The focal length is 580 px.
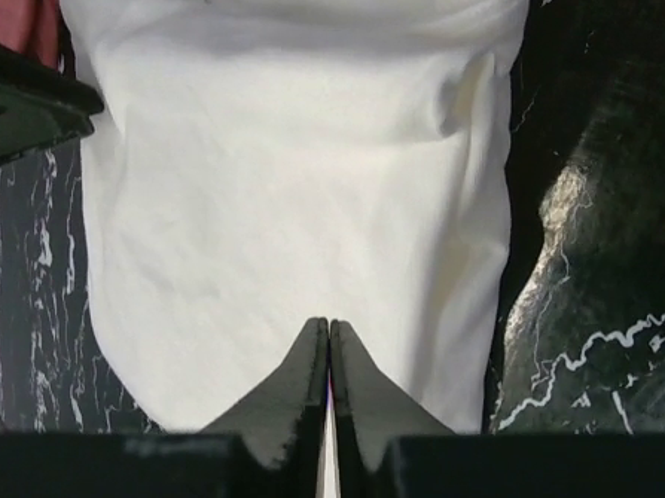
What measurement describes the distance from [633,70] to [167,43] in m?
0.158

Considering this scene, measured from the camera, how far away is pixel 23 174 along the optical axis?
1.655 feet

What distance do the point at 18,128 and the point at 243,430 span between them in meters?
0.239

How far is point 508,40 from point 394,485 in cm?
14.8

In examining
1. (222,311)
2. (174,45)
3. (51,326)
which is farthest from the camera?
(51,326)

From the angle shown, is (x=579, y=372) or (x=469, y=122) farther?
(x=579, y=372)

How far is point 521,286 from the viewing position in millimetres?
183

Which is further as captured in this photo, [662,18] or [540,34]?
[540,34]

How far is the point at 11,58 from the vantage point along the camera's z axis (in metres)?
0.270

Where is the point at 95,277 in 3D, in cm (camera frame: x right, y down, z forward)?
(-13.2, 1.6, 32.6)

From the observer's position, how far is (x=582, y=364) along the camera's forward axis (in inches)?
6.80

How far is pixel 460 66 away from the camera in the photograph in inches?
5.46

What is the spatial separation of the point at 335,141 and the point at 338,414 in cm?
10.9

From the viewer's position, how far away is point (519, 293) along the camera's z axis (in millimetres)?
184

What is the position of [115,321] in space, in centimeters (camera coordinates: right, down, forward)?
(-11.6, 3.9, 31.2)

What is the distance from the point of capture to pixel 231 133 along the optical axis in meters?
0.207

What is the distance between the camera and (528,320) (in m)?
0.183

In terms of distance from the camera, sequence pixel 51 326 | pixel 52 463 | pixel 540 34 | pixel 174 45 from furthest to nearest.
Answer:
pixel 51 326, pixel 174 45, pixel 540 34, pixel 52 463

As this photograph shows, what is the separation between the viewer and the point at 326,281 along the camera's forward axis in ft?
0.660

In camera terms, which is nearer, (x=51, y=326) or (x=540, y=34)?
(x=540, y=34)

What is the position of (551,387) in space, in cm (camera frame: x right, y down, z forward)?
(6.8, 4.3, 18.1)

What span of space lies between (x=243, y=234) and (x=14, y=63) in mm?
148

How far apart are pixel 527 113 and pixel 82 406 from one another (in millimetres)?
437
